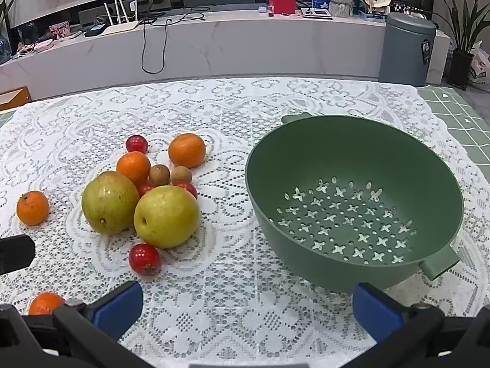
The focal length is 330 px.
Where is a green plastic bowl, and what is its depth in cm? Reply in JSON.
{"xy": [353, 202], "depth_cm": 35.9}
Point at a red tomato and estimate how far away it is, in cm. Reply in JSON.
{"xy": [144, 256], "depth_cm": 28.8}
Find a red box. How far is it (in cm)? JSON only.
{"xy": [281, 1], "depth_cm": 142.5}
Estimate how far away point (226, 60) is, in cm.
155.3
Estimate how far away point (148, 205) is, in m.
0.29
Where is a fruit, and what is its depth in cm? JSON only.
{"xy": [167, 215], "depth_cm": 28.6}
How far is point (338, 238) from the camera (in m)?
0.33
